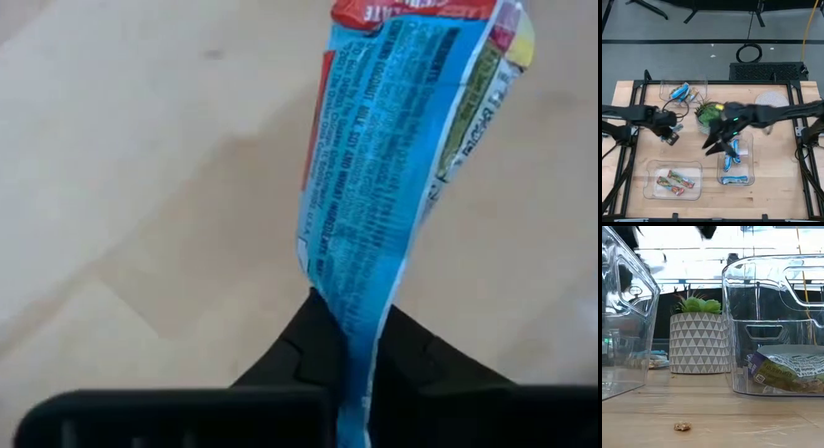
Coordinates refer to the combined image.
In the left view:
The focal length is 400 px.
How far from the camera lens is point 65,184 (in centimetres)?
17.0

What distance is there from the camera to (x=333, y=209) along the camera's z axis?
82 millimetres

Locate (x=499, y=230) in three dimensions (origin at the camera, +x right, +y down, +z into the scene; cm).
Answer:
(10.4, 0.4, 20.8)

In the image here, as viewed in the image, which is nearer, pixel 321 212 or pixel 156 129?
pixel 321 212

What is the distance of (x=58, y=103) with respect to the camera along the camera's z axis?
0.16m

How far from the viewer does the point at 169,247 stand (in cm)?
18.1

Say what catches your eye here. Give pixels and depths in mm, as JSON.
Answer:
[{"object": "blue-wrapped granola bar", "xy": [397, 163], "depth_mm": 73}]

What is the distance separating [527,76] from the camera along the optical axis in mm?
196

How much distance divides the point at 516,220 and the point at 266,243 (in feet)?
0.43

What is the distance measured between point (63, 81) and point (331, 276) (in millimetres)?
148

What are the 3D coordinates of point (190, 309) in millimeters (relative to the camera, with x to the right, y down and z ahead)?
(-50, 40, 187)

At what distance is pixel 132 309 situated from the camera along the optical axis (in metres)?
0.18

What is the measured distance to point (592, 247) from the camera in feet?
0.72

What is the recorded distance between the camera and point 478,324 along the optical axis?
214mm

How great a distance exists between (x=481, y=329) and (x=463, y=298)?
0.02 meters

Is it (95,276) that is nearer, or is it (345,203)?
(345,203)

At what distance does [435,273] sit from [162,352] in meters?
0.14

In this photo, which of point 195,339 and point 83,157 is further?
point 195,339
